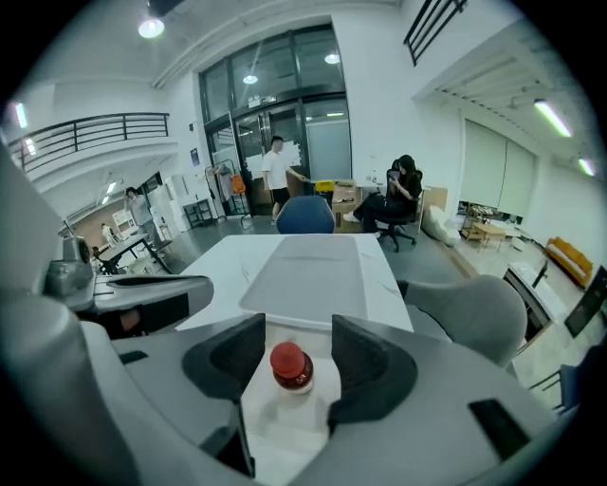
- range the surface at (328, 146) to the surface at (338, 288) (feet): 10.3
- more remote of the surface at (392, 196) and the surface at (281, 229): surface at (392, 196)
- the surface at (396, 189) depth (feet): 4.9
